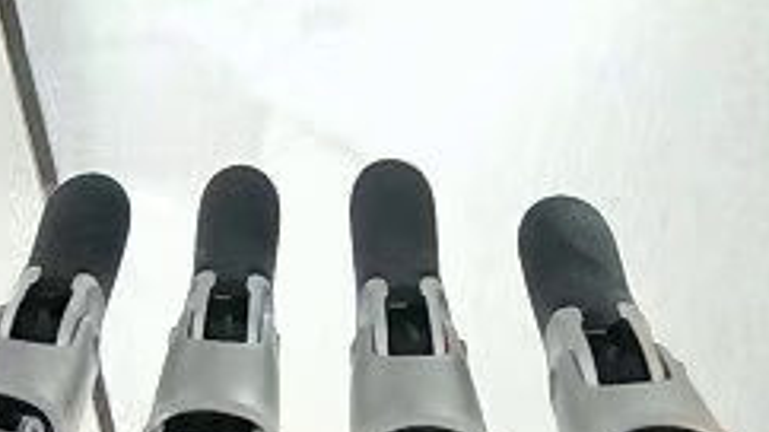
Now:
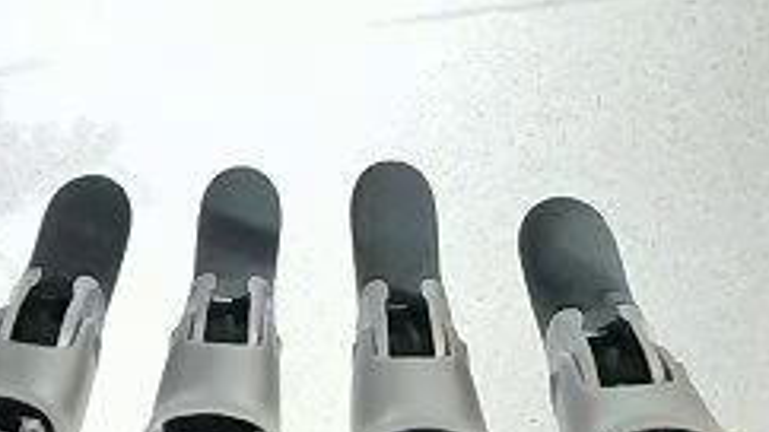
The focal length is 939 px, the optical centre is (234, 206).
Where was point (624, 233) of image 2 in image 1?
[761, 219]
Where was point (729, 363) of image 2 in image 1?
out of view
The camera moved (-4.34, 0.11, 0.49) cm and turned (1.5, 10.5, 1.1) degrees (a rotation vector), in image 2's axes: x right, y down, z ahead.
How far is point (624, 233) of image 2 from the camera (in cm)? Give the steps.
Same point in image 1: (761, 219)
Lens distortion: small
With the camera's turn undone = (761, 219) rotated by (-1.5, -10.5, -1.1) degrees = (554, 234)
Parallax in x = 554 − 624 = -70 px
Pixels from centre = 554 − 234 = 320 px
Depth = (focal length × move right − pixels from centre × move ahead) / parallax = (939 × (-4.34) − 320 × 0.49) / (-70) = (-4075.26 − 156.8) / (-70) = -4232.06 / (-70) = 60.5 cm
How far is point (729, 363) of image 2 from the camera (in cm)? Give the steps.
Same point in image 1: out of view, so can't triangulate
Depth by eye ≈ 64.3 cm
